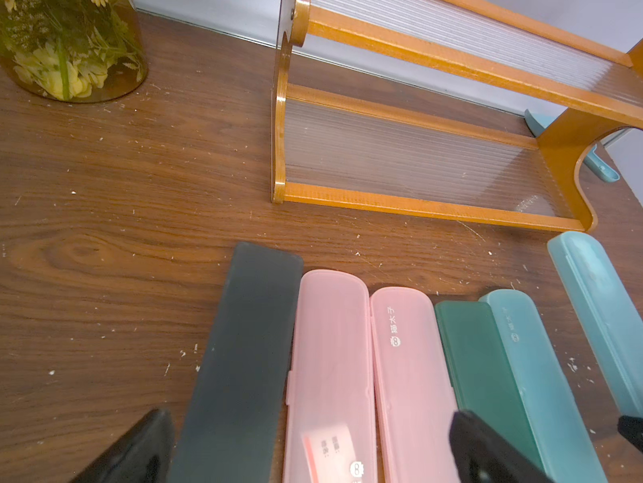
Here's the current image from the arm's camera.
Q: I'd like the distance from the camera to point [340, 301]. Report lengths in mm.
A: Depth: 266 mm.
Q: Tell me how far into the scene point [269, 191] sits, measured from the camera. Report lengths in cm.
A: Its depth is about 33.1 cm.
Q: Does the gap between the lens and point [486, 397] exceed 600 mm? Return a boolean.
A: false
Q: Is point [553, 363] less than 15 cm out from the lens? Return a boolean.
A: false
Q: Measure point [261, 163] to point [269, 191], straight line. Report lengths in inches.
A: About 1.7 in, straight-line.
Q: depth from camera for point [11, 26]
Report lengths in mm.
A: 259 mm or so.
